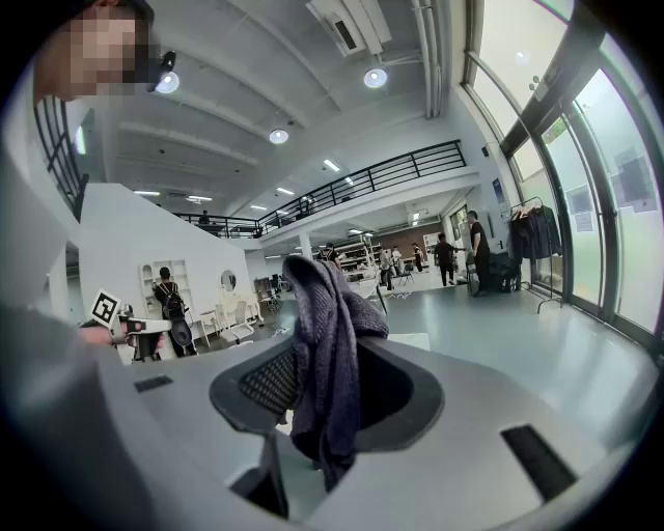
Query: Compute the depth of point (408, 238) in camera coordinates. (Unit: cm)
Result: The camera is 676.1 cm from point (408, 238).
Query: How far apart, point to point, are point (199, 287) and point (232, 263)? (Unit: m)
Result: approx 1.173 m
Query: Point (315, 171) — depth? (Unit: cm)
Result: It's 692.7 cm away.
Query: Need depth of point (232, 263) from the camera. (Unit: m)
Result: It's about 3.971 m away.
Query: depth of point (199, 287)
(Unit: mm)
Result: I'd estimate 2966 mm.
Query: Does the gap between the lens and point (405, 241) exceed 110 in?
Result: yes
